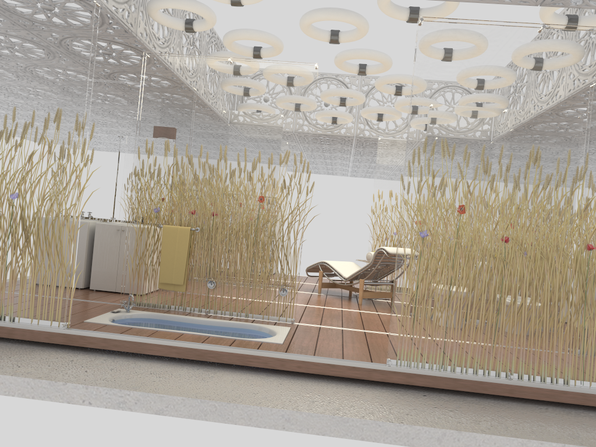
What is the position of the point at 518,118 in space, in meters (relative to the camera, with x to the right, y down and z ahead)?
(1.61, -0.77, 3.76)

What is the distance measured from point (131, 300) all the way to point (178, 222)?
35.5 inches

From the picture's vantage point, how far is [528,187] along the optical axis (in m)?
3.75

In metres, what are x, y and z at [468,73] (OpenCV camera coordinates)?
(1.26, -1.11, 3.80)

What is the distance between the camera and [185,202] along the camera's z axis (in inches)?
206

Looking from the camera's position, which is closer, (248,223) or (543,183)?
(543,183)

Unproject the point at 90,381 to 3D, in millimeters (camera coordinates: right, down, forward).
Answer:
(-1361, 1036, 3385)

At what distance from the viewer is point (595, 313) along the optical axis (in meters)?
3.70

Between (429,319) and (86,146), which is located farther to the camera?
(86,146)

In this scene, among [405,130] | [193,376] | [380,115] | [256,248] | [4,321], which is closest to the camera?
[193,376]

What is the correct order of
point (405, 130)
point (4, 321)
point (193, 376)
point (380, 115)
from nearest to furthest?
point (193, 376), point (4, 321), point (380, 115), point (405, 130)

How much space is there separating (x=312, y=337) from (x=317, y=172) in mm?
12851

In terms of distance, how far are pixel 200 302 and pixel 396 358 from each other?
2.22 metres

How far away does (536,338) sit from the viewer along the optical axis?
3.73 meters

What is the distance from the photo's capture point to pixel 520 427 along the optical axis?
327cm

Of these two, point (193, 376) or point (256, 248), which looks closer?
point (193, 376)

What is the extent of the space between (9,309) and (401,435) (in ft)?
10.2

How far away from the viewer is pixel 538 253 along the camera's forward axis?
12.3ft

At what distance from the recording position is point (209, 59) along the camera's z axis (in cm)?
523

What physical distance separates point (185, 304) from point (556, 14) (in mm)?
4402

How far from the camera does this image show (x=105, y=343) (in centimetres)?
402

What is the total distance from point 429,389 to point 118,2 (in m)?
4.46

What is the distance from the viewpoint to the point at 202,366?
395 cm
